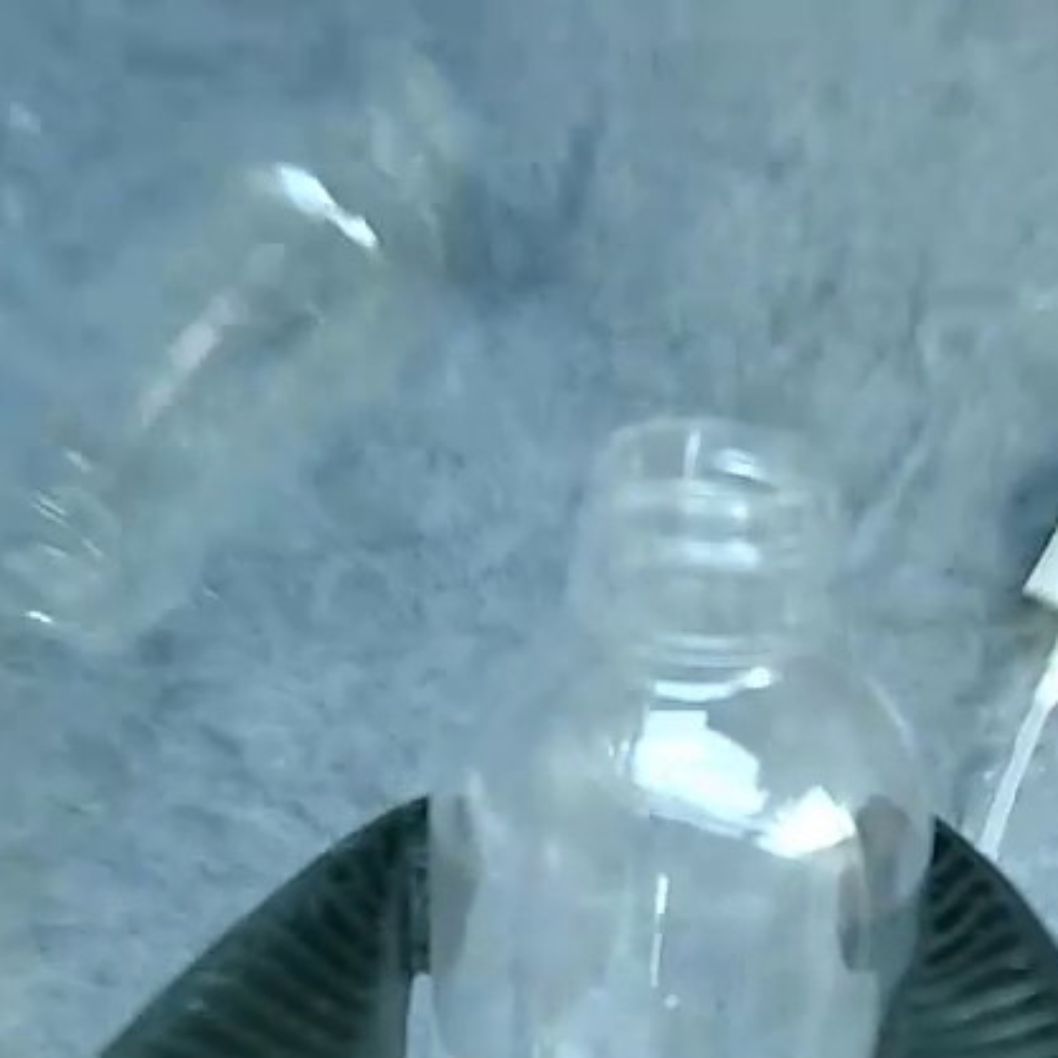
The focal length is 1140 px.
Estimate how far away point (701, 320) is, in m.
0.21
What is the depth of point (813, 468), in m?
0.22
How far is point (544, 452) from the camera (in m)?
0.22
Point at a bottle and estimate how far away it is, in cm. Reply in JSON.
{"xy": [260, 303], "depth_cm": 21.9}
